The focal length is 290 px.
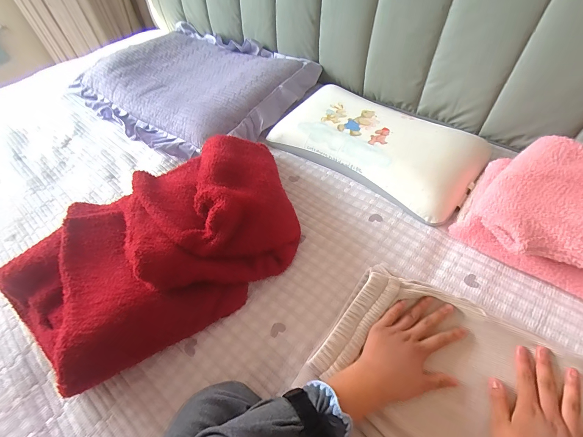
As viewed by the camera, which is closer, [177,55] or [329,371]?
[329,371]

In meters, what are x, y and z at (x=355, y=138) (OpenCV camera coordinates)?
(0.149, -0.186, 0.684)

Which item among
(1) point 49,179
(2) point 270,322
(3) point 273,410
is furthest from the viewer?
(1) point 49,179

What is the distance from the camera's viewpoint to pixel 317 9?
785 millimetres

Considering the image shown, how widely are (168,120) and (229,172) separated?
388mm

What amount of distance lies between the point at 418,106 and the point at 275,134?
385 millimetres

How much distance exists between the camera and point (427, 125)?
681 mm

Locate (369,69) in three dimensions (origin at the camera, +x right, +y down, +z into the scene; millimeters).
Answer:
(212, -403, 795)

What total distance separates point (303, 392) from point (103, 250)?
400mm

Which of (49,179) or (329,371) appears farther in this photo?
(49,179)

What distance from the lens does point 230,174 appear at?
1.784 ft

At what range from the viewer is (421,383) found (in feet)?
1.276

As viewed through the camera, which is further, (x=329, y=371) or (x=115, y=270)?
(x=115, y=270)

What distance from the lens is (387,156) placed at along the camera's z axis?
627mm

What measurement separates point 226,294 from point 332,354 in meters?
0.196

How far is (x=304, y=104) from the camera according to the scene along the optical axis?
31.78 inches

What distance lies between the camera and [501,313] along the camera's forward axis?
47.4cm

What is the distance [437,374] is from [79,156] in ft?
3.193

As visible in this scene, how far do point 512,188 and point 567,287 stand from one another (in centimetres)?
17.4

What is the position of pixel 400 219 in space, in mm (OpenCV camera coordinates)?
(221, 3, 596)

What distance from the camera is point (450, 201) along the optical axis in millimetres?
580

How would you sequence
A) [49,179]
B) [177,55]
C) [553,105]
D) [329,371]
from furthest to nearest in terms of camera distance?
1. [177,55]
2. [49,179]
3. [553,105]
4. [329,371]

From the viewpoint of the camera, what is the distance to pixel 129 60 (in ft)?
3.199
